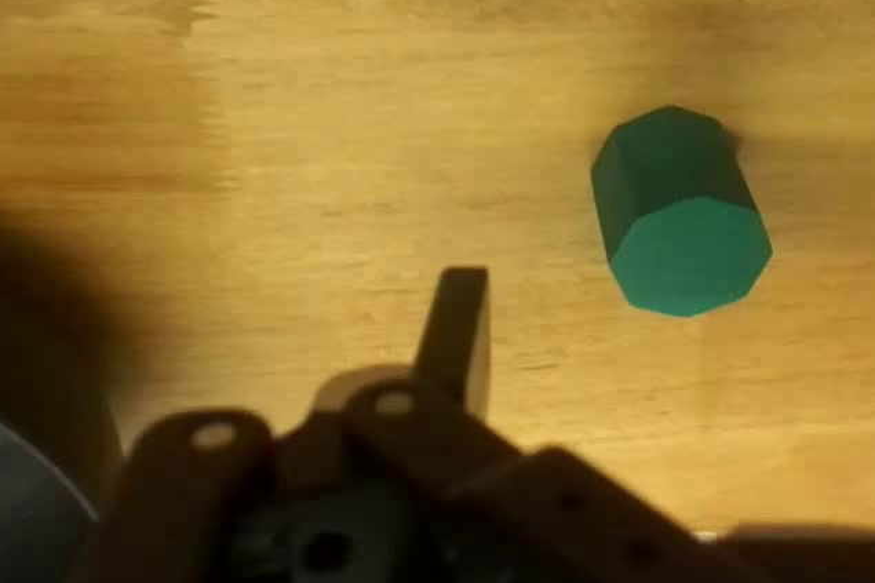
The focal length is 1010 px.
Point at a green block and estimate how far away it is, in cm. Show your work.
Location: (681, 226)
Edge pixels: (638, 117), (710, 309)
Size in pixels = √((710 - 638)² + (309 - 117)²) = 205 px
Physical size ≈ 5.1 cm
Distance = focal length · physical size / size in pixels = 1010 · 5.1 / 205 = 25.1 cm
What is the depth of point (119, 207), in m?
0.260
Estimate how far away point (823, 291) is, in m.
0.307
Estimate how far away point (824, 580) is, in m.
0.090
